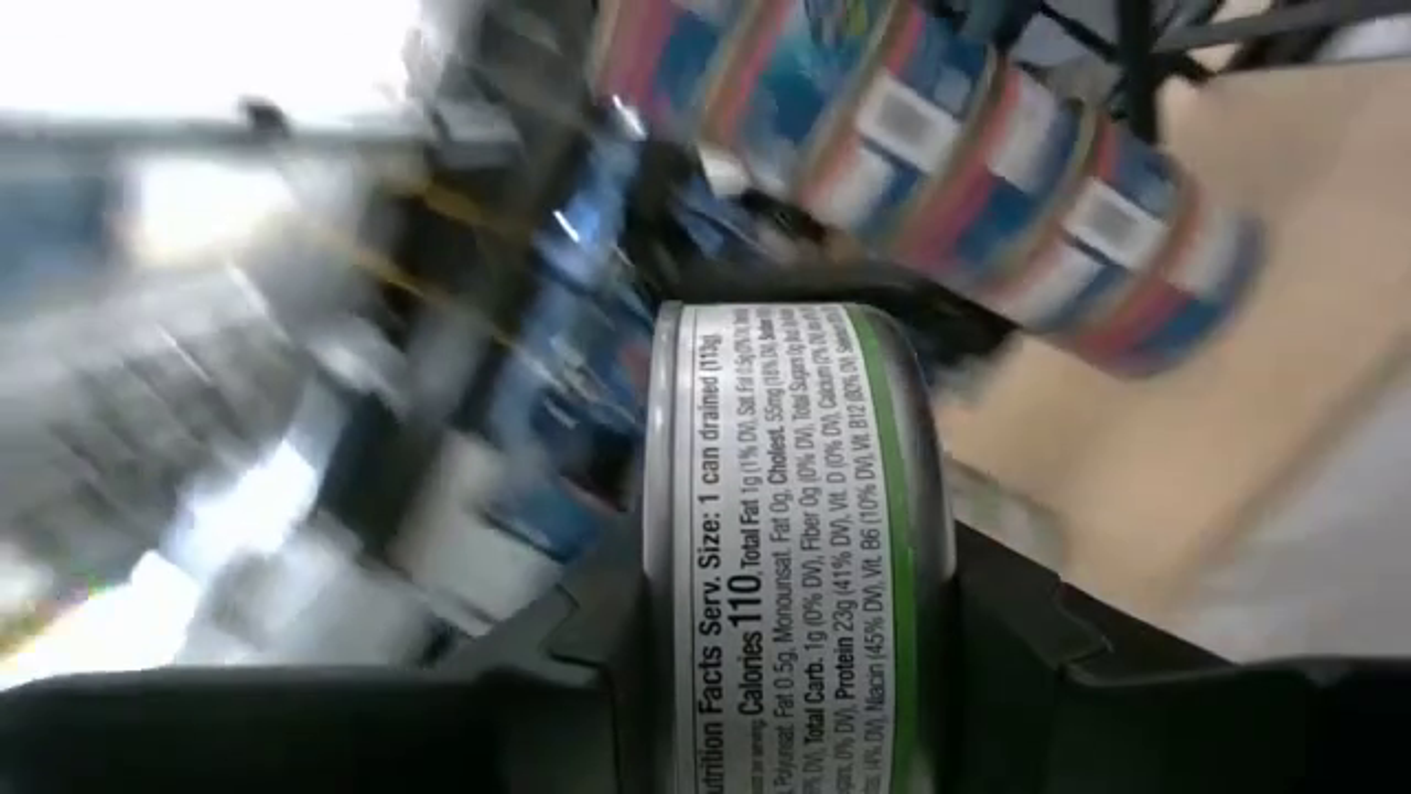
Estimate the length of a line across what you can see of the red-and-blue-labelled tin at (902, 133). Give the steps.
Actual size ~ 3.6 cm
Edge pixels: (858, 106), (949, 161)
Apparent size = sqrt((949 - 858)**2 + (161 - 106)**2) = 106 px
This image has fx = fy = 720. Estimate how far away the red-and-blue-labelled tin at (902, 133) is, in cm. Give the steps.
Depth = focal length * actual size / apparent size = 720 * 3.6 / 106 = 24.5 cm
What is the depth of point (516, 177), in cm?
355.3
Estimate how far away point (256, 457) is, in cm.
364.7
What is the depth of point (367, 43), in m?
2.695
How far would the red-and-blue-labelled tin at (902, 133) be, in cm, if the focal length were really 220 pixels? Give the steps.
Depth = focal length * actual size / apparent size = 220 * 3.6 / 106 = 7.5 cm
